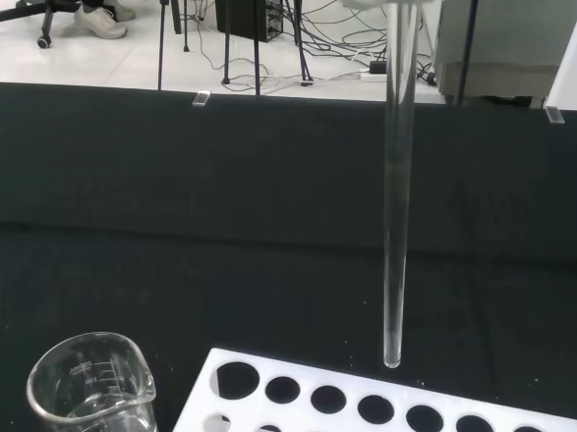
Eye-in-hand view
0.5 m: is pixel <444, 148> farther than that from the camera? yes
Any idea how far pixel <63, 273> is from pixel <271, 220>? Answer in a sentence. From pixel <63, 273> to pixel <271, 220> it is 0.213 m.
Could you estimate how far pixel <271, 220> is from the camera? Answer in a sentence. Measured from the camera, pixel <271, 220> is 0.646 m away.
closest to cam between pixel <189, 90> and pixel <63, 273>? Answer in a sentence. Of pixel <189, 90> and pixel <63, 273>, the one in front from the camera's view is pixel <63, 273>.
Estimate how far from the lens pixel <148, 35> is. Answer in a sentence. Relative to the camera, pixel <148, 35> sits at a depth of 3.048 m.
Please tell me the depth of pixel <46, 232> as seen from the camera. Answer in a sentence. Seen from the camera, pixel <46, 232> lies at a depth of 0.631 m.
I'm wondering how far pixel <148, 35> is from pixel <444, 148>. Answer in a sentence. Measured in 3D, the distance from pixel <444, 148> to pixel <148, 35> is 2.585 m.
